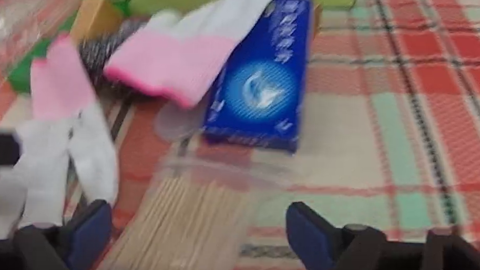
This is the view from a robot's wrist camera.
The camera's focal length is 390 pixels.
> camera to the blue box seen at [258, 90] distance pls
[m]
0.229 m
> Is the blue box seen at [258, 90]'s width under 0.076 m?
yes
